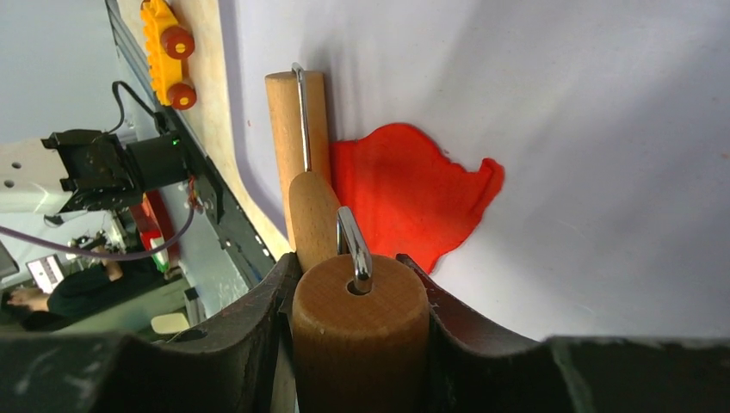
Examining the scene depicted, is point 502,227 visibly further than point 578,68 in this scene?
Yes

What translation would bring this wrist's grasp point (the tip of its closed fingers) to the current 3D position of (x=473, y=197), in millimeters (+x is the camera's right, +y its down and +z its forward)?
(48, -25, 4)

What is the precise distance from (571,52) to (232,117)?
27.7 cm

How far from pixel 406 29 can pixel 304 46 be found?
0.264 ft

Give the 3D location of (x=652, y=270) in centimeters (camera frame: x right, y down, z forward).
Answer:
(8.7, 1.9, 11.2)

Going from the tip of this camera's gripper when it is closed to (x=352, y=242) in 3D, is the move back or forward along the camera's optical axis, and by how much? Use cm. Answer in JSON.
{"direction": "back", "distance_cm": 4.7}

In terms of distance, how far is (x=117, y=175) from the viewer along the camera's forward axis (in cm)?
41.0

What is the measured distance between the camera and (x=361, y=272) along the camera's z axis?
92mm

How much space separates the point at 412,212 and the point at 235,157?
0.215 m

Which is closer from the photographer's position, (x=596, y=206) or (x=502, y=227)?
(x=596, y=206)

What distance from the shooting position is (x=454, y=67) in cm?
14.0

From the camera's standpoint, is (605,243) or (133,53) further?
(133,53)

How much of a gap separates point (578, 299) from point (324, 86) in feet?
0.526

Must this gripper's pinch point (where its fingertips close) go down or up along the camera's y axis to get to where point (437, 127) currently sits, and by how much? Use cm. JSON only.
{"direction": "up", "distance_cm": 5.5}

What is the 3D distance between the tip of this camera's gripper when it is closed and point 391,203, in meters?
0.055

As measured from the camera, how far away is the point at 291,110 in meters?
0.192

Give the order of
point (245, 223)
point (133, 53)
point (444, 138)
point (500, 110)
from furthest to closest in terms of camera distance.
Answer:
point (133, 53), point (245, 223), point (444, 138), point (500, 110)

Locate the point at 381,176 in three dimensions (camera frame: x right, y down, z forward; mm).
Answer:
(8, -17, 193)

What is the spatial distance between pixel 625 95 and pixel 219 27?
0.951 feet

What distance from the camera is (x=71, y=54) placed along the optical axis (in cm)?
59.8

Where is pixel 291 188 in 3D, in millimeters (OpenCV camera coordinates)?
(-36, -10, 184)

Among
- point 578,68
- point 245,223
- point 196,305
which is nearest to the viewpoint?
point 578,68

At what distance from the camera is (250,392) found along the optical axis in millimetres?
62

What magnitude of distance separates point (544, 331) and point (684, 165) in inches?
3.22

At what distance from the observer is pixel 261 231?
1.257 feet

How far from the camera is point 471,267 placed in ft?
0.555

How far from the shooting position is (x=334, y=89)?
0.202m
